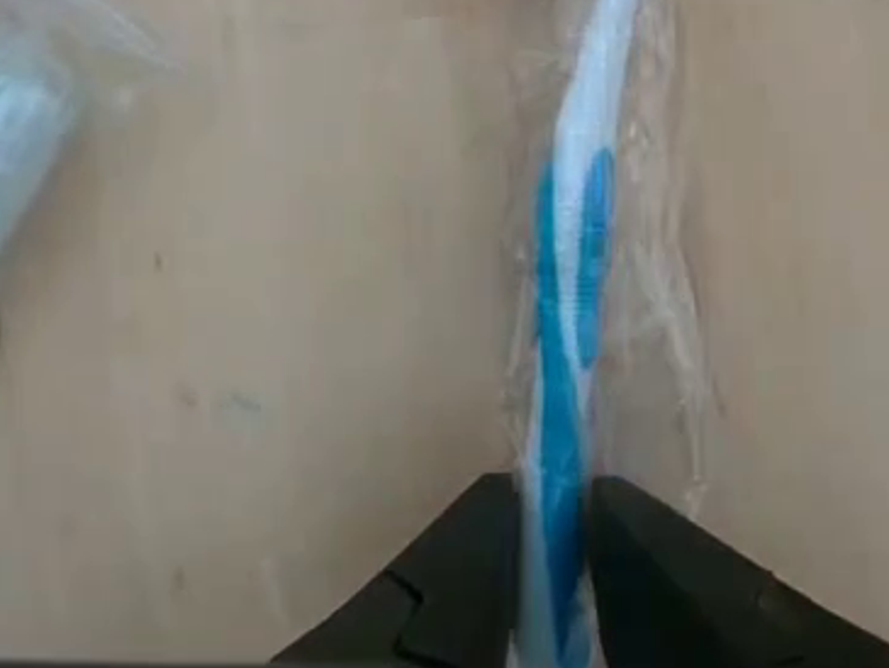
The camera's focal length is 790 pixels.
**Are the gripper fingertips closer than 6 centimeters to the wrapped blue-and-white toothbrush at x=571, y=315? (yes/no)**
yes

